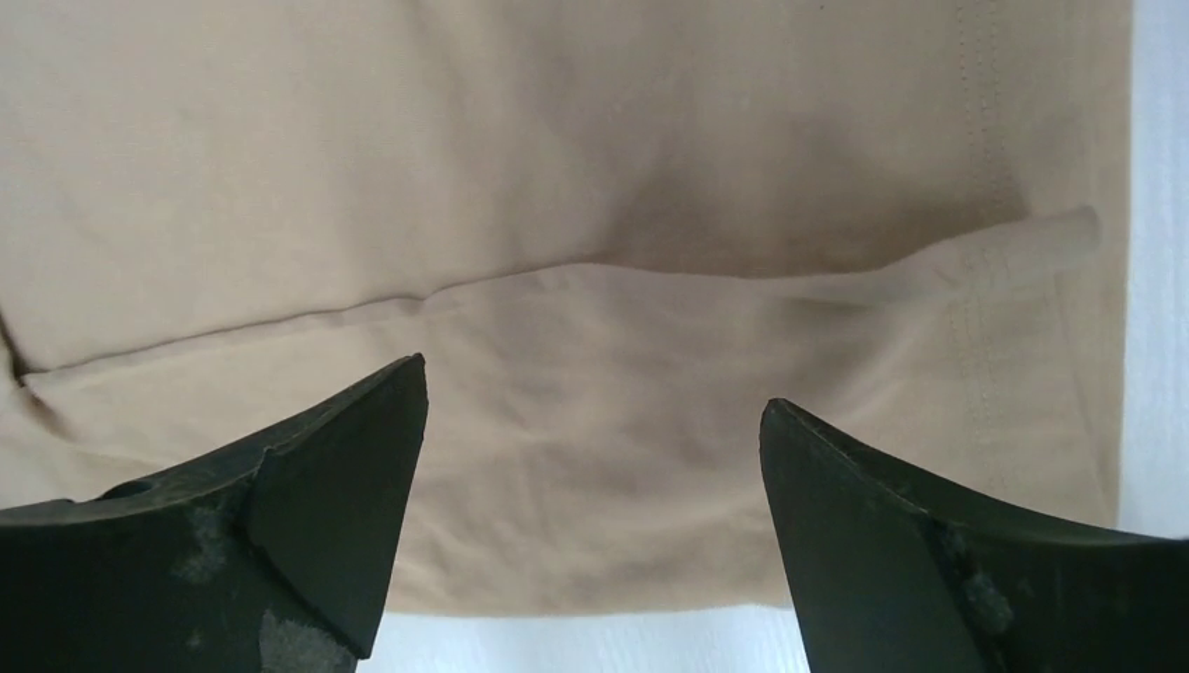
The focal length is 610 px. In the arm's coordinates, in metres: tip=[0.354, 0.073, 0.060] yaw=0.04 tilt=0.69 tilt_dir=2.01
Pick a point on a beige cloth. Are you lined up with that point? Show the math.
Beige cloth: at (282, 160)
Going straight down, the gripper lands at: (631, 359)
Error right in the image ~ -0.122 m
Error up in the image ~ 0.060 m
Image right, in the arm's axes = (cos(yaw), sin(yaw)) = (cos(0.04), sin(0.04)) = (0.999, 0.040)
Image up, in the arm's axes = (-sin(yaw), cos(yaw)) = (-0.040, 0.999)
Move = error right * image right + error up * image up = -0.122 * (0.999, 0.040) + 0.060 * (-0.040, 0.999) = (-0.124, 0.055) m
New position = tip + move = (0.354, 0.073) + (-0.124, 0.055) = (0.230, 0.128) m
Distance to move = sqrt((-0.124)**2 + 0.055**2) = 0.136 m
Lined up (within 0.02 m)? 0.136 >= 0.02, so no
